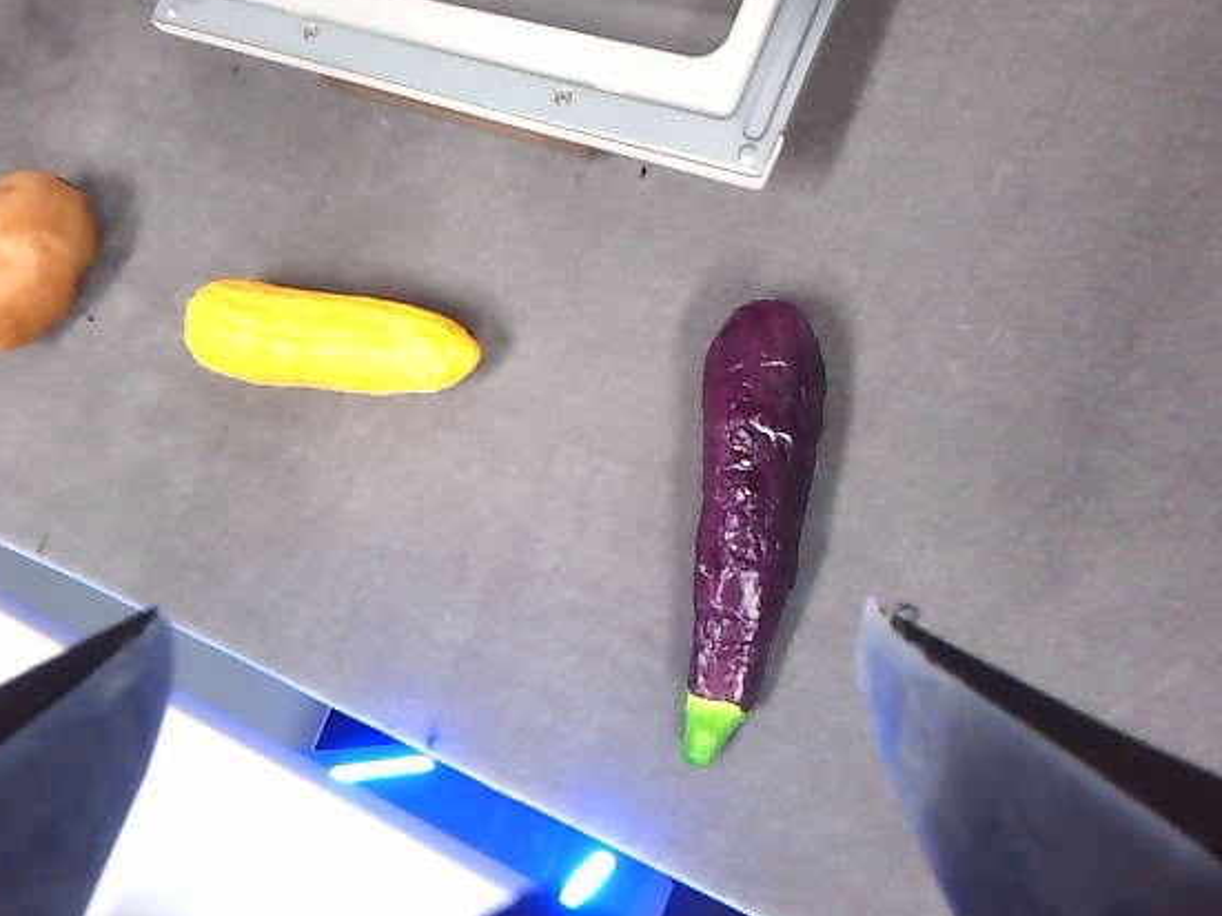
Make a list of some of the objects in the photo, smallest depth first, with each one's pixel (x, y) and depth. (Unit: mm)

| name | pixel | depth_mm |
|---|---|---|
| purple eggplant | [764, 375] | 347 |
| yellow corn cob | [253, 331] | 414 |

